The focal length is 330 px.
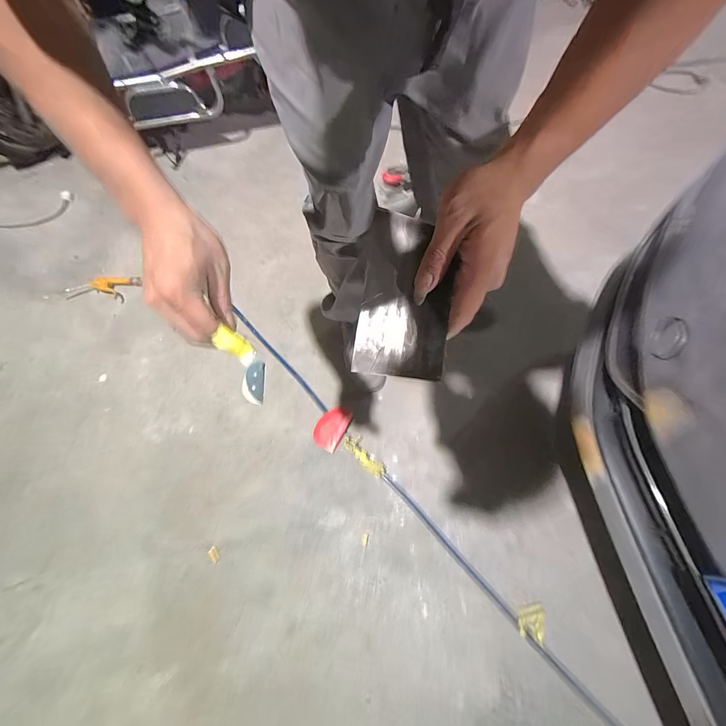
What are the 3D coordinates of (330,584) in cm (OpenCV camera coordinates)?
(-6.9, 47.7, 71.0)

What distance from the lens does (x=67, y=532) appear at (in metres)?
0.752

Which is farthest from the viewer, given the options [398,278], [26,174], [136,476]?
[26,174]

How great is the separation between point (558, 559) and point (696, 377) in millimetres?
538

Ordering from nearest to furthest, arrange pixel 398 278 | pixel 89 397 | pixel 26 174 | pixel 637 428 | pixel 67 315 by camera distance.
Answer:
pixel 398 278
pixel 637 428
pixel 89 397
pixel 67 315
pixel 26 174

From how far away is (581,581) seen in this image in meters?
0.694

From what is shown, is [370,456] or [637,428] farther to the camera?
[370,456]

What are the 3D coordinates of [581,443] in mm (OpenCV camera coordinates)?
(389, 144, 586)

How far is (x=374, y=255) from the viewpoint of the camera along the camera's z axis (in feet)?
0.922

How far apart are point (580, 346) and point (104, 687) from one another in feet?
3.745

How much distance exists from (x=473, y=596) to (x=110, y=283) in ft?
4.388

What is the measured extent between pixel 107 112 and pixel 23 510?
3.142 ft

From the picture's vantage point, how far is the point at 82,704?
0.618 m

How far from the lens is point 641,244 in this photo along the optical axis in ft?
2.153

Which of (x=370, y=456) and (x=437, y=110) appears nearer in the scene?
(x=437, y=110)

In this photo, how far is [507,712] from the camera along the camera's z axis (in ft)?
2.033

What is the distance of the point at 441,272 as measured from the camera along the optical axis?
0.853ft

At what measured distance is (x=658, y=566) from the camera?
1.578 ft

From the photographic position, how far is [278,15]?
371 millimetres

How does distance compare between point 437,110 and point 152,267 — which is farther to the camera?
point 437,110

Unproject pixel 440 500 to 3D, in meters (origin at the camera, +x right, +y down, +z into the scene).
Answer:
(0.182, 0.321, 0.773)

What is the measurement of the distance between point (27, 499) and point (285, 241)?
99.5 centimetres

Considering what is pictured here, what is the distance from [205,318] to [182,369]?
0.738 metres
